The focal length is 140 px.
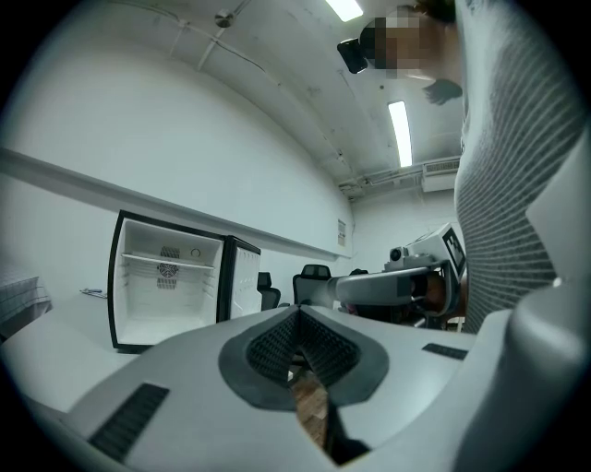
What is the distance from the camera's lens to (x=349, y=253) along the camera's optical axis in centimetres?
297.6

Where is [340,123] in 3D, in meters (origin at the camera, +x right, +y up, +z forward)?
(0.627, 1.628, 1.624)

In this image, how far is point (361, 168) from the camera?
2.387 meters

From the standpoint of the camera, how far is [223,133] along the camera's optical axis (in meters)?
1.130

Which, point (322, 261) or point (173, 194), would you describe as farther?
point (322, 261)

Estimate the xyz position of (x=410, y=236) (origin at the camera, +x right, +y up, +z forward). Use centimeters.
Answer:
(231.8, -0.1, 237.9)

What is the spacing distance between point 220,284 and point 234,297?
0.078 m

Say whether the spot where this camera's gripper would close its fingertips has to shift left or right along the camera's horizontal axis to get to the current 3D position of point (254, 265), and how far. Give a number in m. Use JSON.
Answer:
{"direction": "left", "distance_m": 0.265}

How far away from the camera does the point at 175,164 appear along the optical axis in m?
0.832

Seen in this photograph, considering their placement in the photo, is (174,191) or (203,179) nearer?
(174,191)

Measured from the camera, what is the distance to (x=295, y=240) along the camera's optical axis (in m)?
1.747

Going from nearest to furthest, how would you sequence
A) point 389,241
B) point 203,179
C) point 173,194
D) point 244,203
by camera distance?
1. point 173,194
2. point 203,179
3. point 244,203
4. point 389,241

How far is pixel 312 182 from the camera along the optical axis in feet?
7.102

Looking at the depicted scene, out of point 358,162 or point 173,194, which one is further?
point 358,162

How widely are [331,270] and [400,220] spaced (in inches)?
72.82

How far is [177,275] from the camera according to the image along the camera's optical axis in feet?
1.758

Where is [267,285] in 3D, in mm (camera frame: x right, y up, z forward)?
(-256, -433, 1178)

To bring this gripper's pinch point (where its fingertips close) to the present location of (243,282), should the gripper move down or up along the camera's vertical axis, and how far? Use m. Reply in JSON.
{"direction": "down", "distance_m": 0.178}

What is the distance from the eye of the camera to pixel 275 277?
5.062ft

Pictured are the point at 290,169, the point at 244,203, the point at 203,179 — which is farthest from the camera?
the point at 290,169

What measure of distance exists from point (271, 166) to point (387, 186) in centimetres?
261.9

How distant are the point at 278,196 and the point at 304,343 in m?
1.626

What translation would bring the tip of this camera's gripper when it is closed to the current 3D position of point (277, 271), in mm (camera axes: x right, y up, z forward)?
(-227, -354, 1467)

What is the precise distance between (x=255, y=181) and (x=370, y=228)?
267.6 cm

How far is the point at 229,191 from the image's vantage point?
46.42 inches

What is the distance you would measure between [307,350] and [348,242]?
311.4 cm

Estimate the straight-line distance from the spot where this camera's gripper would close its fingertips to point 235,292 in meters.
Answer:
0.536
